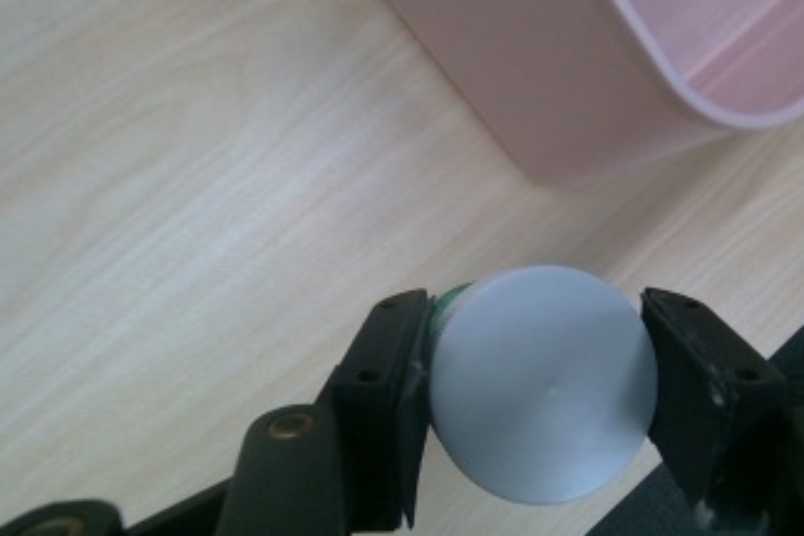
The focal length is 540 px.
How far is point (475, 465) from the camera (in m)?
0.07
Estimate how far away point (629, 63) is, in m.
0.12
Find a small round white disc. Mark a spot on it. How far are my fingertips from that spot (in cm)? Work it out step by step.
Where the fingertips would meet: at (530, 333), depth ≈ 11.4 cm
Small round white disc: at (544, 353), depth ≈ 7.6 cm
Forward = object depth − fingertip depth = 7.6 − 11.4 = -3.8 cm
Right of the fingertips ≈ -0.1 cm
Down from the fingertips ≈ 0.0 cm
Distance = √(forward² + right² + down²) = √((-3.8)² + (-0.1)² + 0.0²) = 3.8 cm
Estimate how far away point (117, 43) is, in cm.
20.0
